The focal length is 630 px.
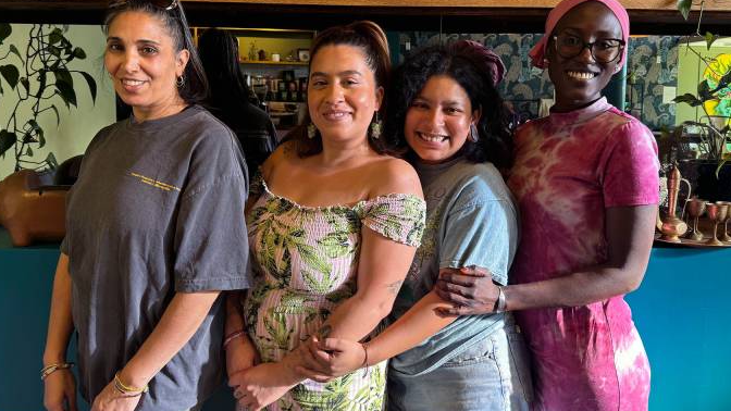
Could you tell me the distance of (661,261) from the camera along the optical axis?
1694 millimetres

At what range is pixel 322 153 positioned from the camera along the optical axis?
1.38 m

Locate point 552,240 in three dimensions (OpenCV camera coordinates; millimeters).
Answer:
(397, 75, 1345)

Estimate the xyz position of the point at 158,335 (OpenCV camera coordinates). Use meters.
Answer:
(-0.40, 0.25, 1.20)

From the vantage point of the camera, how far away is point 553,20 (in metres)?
1.39

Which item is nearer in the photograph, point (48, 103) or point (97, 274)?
point (97, 274)

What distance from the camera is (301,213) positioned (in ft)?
4.16

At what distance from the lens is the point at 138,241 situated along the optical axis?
46.4 inches

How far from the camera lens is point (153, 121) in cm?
126

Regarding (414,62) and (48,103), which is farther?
(48,103)

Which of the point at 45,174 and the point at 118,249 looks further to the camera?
the point at 45,174

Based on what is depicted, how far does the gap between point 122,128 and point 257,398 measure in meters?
0.62

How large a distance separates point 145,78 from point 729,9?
4.86ft

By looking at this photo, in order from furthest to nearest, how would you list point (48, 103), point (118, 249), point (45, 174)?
point (48, 103), point (45, 174), point (118, 249)

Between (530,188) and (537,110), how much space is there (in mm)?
4681

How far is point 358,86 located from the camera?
1.29 metres

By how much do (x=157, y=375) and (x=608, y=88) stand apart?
2.05 metres

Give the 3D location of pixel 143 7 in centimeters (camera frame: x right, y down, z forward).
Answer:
(-43, -38, 120)

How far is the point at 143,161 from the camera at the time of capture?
3.99 feet

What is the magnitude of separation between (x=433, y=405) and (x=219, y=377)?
1.51 ft

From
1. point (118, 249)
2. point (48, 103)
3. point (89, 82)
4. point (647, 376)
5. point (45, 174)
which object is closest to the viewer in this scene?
point (118, 249)

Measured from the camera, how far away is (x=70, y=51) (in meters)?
2.40

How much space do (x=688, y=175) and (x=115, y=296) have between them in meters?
1.69
